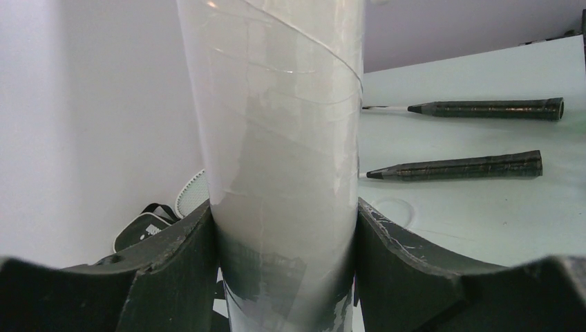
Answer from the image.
If I'm looking through this camera, how far away is pixel 401,35? (in inches) Roughly is fine. Just the number.
Answer:
27
Is pixel 214,84 located more distant from the camera compared to pixel 229,283? Yes or no?
Answer:
No
Which sits closer to the camera, pixel 466,139 or pixel 30,252, in this frame?
Answer:
pixel 466,139
Depth-wise, pixel 97,184 or pixel 22,133: which comes first?
Answer:
pixel 22,133
